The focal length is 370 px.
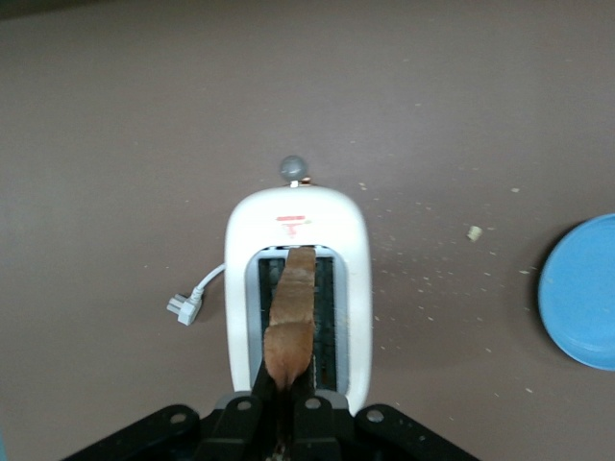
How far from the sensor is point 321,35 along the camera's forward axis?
45.7 centimetres

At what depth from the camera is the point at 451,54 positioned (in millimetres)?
457

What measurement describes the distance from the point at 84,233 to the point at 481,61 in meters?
0.552

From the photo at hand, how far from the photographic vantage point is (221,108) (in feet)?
1.531

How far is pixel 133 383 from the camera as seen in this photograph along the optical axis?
49.9cm

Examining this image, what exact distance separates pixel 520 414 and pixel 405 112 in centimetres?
42.6

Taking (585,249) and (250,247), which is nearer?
(250,247)

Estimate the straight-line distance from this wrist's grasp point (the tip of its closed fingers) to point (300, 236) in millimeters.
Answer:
164

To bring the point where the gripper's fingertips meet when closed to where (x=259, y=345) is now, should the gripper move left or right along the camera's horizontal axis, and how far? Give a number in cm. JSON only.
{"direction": "left", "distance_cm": 3.4}

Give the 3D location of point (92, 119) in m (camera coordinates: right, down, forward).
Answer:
(-0.278, -0.146, 0.470)

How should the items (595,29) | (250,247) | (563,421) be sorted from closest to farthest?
(250,247) < (595,29) < (563,421)

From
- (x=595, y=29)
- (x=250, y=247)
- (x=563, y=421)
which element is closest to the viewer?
(x=250, y=247)

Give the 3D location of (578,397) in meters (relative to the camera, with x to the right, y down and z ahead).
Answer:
(0.354, 0.216, 0.489)

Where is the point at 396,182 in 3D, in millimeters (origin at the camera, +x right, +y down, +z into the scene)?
(108, -65, 471)

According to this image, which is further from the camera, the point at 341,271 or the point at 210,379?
the point at 210,379

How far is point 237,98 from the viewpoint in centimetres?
46.5

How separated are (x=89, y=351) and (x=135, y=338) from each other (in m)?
0.067

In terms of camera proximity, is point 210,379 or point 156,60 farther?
point 210,379

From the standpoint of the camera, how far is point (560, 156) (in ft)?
1.526

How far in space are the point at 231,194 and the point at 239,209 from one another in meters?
0.164

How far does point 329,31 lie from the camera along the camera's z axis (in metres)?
0.457

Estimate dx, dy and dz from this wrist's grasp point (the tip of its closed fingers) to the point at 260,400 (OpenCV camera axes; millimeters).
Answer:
(-6, -8, -44)

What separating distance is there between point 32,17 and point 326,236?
47.2cm

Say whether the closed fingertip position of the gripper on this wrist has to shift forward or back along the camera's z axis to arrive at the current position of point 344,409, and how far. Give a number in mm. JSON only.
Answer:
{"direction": "back", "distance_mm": 42}

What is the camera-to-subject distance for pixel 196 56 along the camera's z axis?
1.515 feet

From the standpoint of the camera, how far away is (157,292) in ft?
1.600

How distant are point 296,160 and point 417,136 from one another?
0.203 metres
